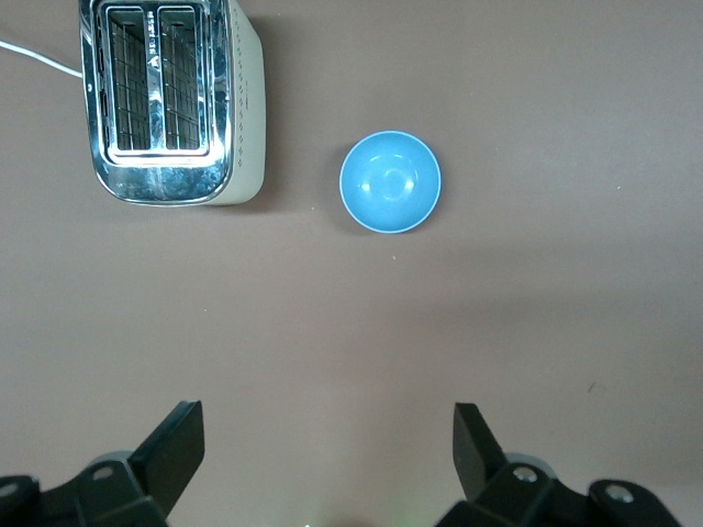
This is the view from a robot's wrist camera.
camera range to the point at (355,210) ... 0.592 m
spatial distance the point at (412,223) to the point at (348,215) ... 0.101 m
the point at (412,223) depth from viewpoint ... 0.587 m
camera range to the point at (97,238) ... 0.641 m
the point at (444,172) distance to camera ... 0.621 m
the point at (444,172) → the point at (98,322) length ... 0.579 m
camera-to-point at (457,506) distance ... 0.087 m
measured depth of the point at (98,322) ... 0.661 m
